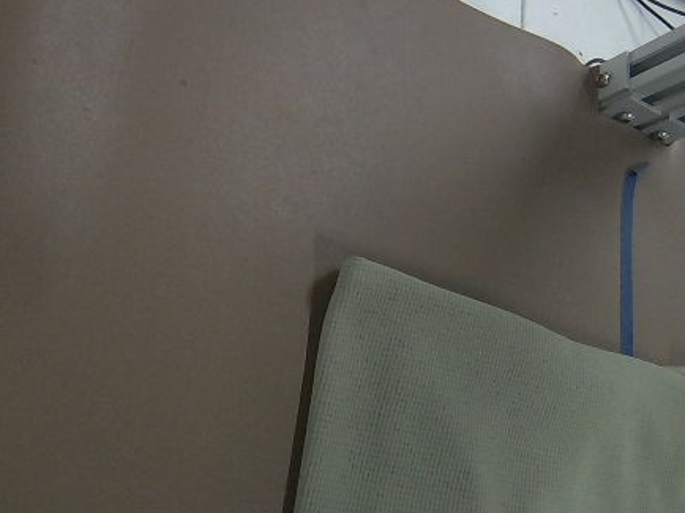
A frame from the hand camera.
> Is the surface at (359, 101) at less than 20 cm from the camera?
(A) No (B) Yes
(A)
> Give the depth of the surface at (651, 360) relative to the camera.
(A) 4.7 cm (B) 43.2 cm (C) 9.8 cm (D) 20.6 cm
(B)
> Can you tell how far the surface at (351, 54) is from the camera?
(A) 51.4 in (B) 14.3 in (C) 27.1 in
(B)
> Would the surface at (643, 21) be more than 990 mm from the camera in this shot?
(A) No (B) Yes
(A)
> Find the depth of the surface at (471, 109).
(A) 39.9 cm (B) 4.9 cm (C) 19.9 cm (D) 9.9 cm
(A)
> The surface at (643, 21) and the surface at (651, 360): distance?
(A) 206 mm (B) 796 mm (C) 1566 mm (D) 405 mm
(D)
